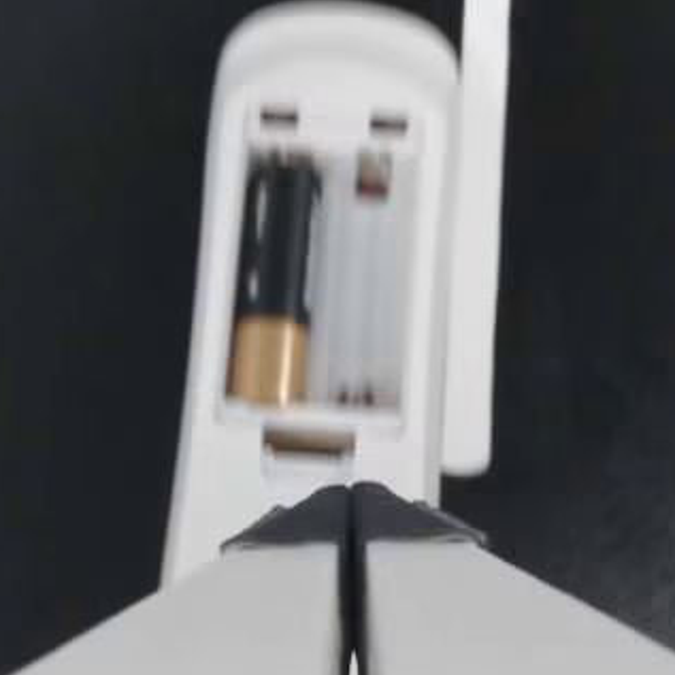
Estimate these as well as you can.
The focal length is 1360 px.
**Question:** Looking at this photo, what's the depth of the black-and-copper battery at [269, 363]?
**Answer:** 0.231 meters

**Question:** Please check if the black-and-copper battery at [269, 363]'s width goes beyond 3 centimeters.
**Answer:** no

